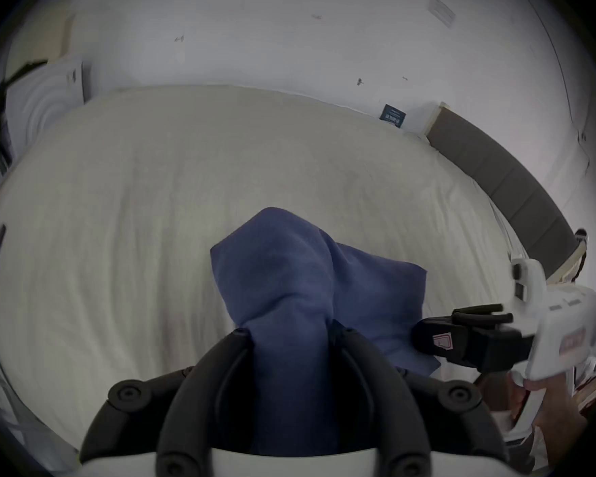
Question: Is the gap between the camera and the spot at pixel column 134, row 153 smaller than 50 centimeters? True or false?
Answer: True

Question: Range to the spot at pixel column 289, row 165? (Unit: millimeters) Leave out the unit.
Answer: 289

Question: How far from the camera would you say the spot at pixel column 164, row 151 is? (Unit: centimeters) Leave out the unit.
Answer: 23.8

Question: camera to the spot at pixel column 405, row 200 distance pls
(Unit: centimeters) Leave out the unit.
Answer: 33.7

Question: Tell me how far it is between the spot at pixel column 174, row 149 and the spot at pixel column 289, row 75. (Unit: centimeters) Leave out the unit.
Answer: 87.8

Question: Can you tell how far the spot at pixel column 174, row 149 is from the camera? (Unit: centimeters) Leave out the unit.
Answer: 24.7

